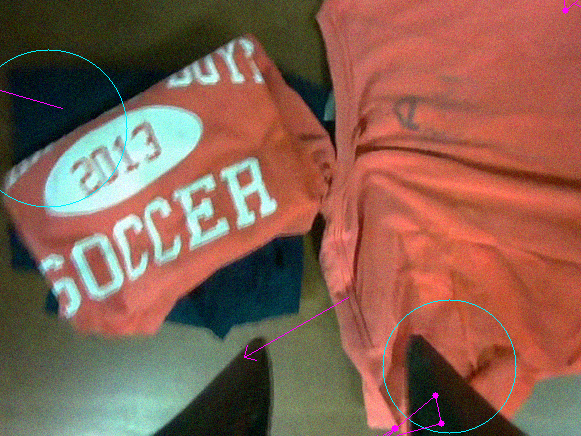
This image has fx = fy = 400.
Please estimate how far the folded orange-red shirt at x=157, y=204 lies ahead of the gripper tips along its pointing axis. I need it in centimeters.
approximately 21.7 cm
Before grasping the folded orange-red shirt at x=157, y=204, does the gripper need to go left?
yes
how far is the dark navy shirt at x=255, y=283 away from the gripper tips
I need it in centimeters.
approximately 25.5 cm
